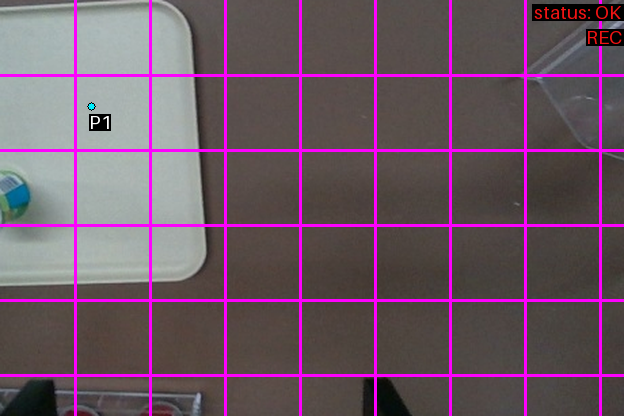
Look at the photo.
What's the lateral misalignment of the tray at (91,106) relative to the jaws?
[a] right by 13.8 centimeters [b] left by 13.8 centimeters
[b]

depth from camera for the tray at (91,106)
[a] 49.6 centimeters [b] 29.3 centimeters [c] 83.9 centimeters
[a]

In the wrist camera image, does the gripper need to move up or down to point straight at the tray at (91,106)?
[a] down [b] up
[b]

